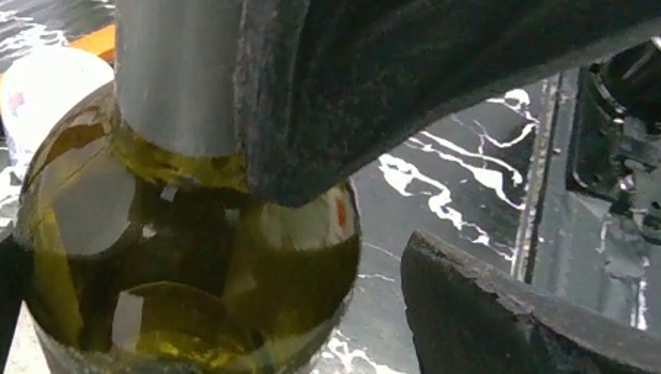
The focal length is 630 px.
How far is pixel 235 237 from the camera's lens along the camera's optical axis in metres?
0.103

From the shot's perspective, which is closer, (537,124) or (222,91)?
(222,91)

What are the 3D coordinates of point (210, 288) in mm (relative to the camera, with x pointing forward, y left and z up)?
(106, 20, -17)

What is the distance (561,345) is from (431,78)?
0.040 metres

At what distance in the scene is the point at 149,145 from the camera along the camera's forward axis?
9.2 cm

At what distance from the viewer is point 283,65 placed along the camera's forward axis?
0.223ft

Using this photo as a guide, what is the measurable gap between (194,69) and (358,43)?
2.3 centimetres

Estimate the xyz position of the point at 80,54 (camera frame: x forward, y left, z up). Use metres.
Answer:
(0.298, 0.124, 0.066)

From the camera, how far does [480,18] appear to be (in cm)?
7.1

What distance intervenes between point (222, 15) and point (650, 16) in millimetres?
46

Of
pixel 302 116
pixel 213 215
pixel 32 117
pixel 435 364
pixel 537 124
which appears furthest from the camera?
pixel 537 124

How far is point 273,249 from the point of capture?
10.7 cm

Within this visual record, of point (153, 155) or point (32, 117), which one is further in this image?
point (32, 117)

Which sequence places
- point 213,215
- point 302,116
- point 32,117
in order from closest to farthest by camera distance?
point 302,116 < point 213,215 < point 32,117

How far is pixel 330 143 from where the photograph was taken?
8.3 cm

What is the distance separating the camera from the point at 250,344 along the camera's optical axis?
0.369 ft

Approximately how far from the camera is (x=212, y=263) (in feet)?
0.341

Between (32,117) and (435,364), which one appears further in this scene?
(32,117)

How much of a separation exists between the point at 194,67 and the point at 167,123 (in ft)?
0.038

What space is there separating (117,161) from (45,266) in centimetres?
2.8

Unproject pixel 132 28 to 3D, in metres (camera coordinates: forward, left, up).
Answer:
(0.078, 0.026, 0.021)

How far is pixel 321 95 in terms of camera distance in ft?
0.245

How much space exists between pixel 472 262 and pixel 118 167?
7.2 cm
